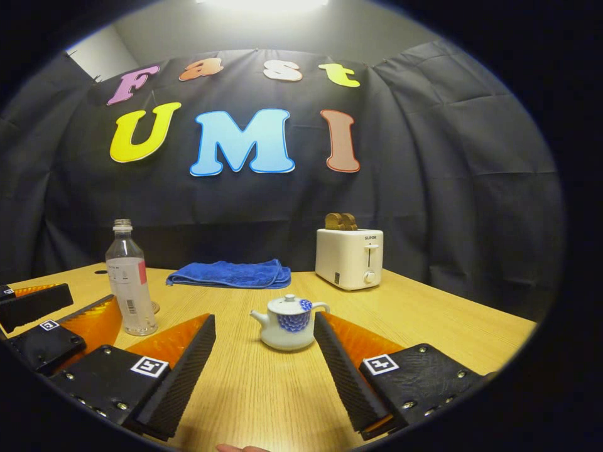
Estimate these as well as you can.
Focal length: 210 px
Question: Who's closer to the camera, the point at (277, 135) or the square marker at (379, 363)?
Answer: the square marker at (379, 363)

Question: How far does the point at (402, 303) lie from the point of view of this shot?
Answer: approximately 36.5 centimeters

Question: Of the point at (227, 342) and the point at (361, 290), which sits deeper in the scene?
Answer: the point at (361, 290)

